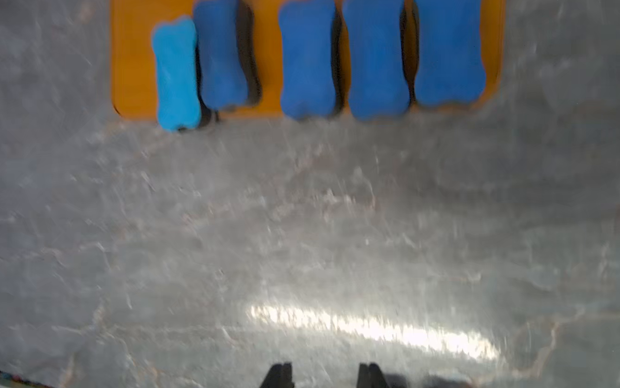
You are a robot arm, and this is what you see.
* **further back: the spot at (204, 134) or the spot at (553, 272):** spot at (204, 134)
* **viewer distance to the spot at (313, 262) (centimeters):** 23.2
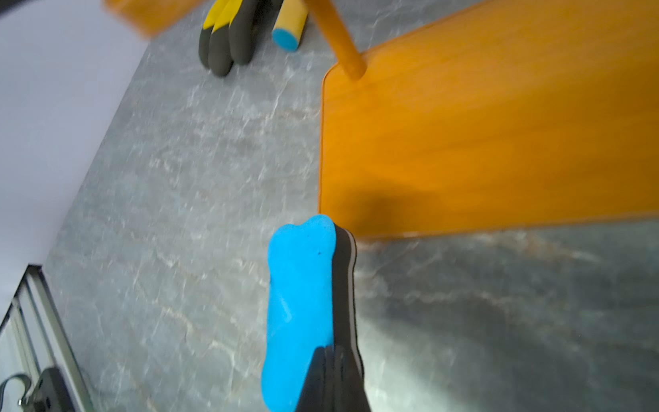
* **further back: the spot at (443, 402) or the spot at (134, 223):** spot at (134, 223)
* **viewer distance to the spot at (428, 163) (centimeters):** 16.5
